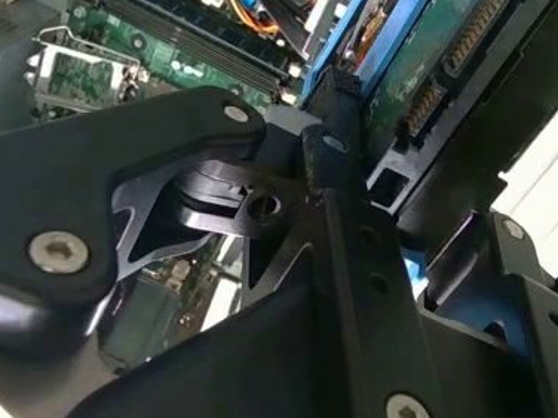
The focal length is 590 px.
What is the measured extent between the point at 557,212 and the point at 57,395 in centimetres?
46.4

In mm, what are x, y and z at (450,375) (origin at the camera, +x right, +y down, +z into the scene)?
(24, 23, 80)

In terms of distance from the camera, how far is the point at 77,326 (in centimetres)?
6.9

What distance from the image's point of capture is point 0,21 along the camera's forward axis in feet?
1.28

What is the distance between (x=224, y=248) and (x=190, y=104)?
1.033 ft

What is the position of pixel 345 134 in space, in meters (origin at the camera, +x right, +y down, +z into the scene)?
(0.015, -0.017, 0.129)

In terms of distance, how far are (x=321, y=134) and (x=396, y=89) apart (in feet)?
0.09

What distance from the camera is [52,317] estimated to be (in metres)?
0.07

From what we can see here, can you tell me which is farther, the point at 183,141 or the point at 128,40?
the point at 128,40

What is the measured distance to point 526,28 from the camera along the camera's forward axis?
10.9 centimetres

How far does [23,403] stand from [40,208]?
0.02 m

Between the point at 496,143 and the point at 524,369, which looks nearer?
the point at 524,369

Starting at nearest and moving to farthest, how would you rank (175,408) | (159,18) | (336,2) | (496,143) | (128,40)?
(175,408), (496,143), (336,2), (159,18), (128,40)

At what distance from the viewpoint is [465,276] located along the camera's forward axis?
11.8 centimetres

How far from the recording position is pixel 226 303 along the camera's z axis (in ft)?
1.69

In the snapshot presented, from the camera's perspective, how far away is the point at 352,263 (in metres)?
0.08

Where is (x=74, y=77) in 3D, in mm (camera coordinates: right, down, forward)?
(-148, -97, 444)

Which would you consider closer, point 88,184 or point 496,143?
point 88,184

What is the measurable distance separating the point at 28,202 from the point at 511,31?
90 millimetres

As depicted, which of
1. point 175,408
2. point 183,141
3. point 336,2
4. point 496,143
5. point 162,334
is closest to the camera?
point 175,408

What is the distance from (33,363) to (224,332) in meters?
0.02

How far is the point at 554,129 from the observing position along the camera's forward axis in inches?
16.48

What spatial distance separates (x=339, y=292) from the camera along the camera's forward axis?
0.08 metres
